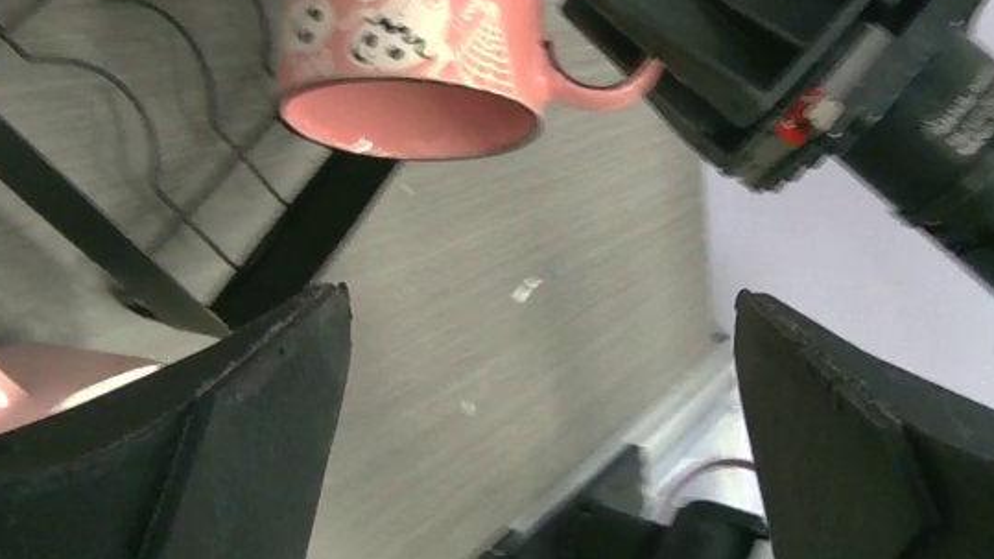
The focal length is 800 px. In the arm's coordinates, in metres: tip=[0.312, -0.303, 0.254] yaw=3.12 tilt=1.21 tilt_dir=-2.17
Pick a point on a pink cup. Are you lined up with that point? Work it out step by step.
Pink cup: pixel (419, 78)
Where the gripper would land if lowered straight down: (2, 270)
Gap right in the picture: about 0.041 m
Gap up in the picture: about 0.057 m
Picture right, in the arm's axes = (cos(yaw), sin(yaw)) = (cos(3.12), sin(3.12)) = (-1.000, 0.022)
Picture up, in the arm's axes = (-sin(yaw), cos(yaw)) = (-0.022, -1.000)
Move = gap right * picture right + gap up * picture up = 0.041 * (-1.000, 0.022) + 0.057 * (-0.022, -1.000) = (-0.042, -0.056) m
Goal = tip + move = (0.312, -0.303) + (-0.042, -0.056) = (0.270, -0.359) m
Length of the move = sqrt((-0.042)^2 + (-0.056)^2) = 0.070 m
Lined up (within 0.02 m)? 0.070 >= 0.02, so no
